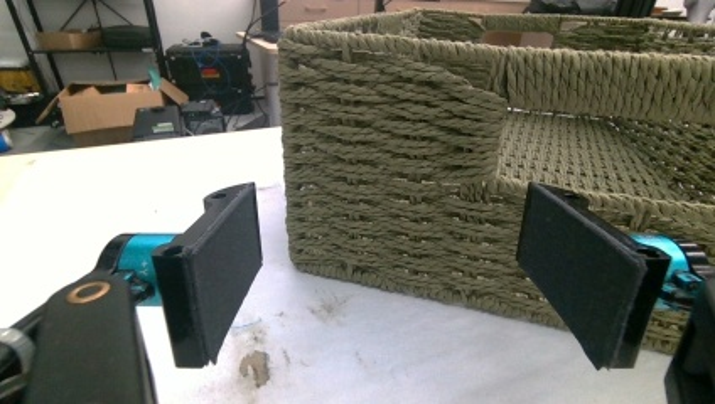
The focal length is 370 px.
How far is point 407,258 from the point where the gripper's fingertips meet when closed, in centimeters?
7.0

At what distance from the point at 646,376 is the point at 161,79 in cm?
254.8

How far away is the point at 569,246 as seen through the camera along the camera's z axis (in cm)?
8.3

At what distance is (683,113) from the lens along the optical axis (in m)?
0.120

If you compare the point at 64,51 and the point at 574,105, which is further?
the point at 64,51

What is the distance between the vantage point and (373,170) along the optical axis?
164 millimetres

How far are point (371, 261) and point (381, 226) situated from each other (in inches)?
0.87

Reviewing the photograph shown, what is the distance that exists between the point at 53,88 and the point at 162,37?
77.7 centimetres

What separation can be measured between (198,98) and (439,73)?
2.737 metres

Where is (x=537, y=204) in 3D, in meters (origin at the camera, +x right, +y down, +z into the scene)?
(0.047, 0.001, 0.096)

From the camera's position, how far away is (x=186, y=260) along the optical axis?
6.6cm

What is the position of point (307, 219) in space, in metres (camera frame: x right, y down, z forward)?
(-0.026, 0.009, 0.188)

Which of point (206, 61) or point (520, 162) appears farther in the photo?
point (206, 61)

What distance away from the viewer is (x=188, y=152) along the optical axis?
375 mm

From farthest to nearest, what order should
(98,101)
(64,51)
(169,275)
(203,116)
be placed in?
(64,51), (98,101), (203,116), (169,275)

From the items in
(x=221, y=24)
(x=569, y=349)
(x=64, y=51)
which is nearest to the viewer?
(x=569, y=349)

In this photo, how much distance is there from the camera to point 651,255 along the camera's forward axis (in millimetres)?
66

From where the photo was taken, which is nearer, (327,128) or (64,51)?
(327,128)

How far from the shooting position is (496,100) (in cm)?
13.5

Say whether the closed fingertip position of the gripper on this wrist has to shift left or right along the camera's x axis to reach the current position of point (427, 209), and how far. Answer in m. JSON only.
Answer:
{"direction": "right", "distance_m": 0.022}

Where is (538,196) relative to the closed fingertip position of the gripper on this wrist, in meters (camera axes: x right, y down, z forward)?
(0.038, -0.009, -0.018)

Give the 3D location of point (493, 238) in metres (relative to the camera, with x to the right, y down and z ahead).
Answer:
(0.059, 0.016, 0.161)

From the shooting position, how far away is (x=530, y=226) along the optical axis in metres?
0.099

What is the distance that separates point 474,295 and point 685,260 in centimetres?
10.8

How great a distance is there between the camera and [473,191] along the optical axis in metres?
0.154

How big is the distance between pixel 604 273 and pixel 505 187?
0.080 metres

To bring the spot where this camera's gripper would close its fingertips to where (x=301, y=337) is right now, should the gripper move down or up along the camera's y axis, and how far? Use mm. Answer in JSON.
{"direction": "down", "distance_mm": 55}
